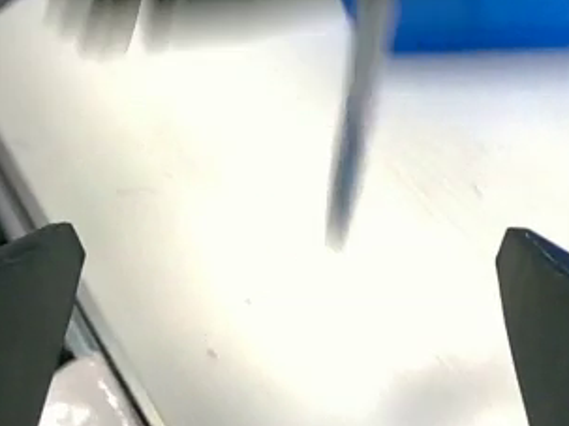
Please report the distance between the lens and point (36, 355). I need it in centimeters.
Its depth is about 13.4 centimeters.
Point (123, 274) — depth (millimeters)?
Looks like 508 millimeters.
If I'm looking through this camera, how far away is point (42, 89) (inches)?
Its depth is about 24.0 inches.
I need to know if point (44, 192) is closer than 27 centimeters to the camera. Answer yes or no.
No.
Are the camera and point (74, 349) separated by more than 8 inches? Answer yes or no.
Yes.
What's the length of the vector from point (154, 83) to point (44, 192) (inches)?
Straight line: 4.6 inches.
